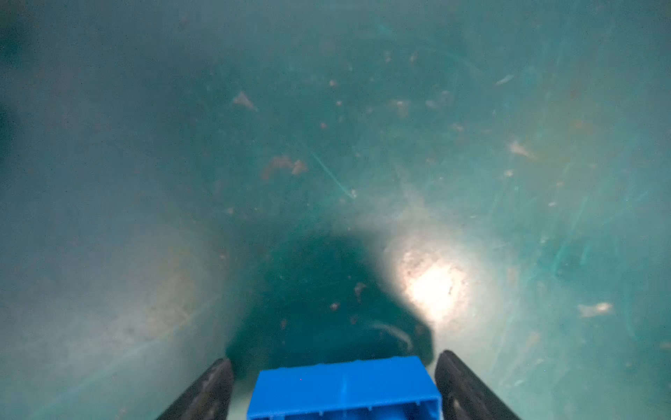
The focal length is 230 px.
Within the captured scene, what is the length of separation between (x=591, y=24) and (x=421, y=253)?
9.4 centimetres

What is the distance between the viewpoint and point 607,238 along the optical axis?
0.097 metres

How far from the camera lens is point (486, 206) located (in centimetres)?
9.2

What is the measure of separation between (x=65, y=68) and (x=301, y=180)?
0.081 metres

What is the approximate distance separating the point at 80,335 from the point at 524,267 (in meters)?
0.180

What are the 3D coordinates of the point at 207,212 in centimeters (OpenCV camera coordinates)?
(-4.6, -0.5, 8.6)

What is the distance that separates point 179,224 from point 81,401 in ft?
0.276

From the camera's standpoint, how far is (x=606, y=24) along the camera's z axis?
8.2 cm

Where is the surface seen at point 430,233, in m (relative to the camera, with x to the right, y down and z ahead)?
(0.039, 0.003, 0.092)

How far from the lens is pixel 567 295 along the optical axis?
0.332 ft

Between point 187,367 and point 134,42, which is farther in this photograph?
point 187,367

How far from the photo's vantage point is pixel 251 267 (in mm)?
91

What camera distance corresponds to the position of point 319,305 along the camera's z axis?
0.095m

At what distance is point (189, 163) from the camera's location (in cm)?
8.3

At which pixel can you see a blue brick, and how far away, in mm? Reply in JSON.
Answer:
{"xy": [345, 387], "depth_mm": 84}

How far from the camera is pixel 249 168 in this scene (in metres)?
0.084
